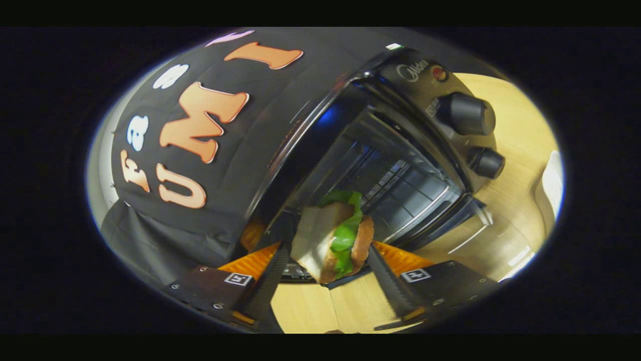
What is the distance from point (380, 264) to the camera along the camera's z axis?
8.6 cm

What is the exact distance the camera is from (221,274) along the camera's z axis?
61 millimetres

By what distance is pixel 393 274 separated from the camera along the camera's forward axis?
0.065 meters
